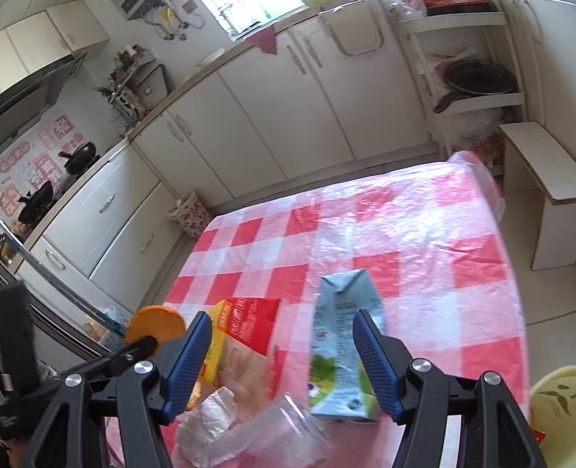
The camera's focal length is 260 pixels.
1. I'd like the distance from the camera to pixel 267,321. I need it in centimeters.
~23.0 cm.
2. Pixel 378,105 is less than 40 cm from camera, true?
No.
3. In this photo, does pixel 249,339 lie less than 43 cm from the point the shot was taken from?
Yes.
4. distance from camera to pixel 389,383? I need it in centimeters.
~6.9 cm.
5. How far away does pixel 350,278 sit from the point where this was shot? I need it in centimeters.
~21.0 cm.
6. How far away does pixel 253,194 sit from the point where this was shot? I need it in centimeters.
~143.3 cm.
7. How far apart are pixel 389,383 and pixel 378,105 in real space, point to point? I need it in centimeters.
~106.4 cm.
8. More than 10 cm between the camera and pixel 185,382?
No.
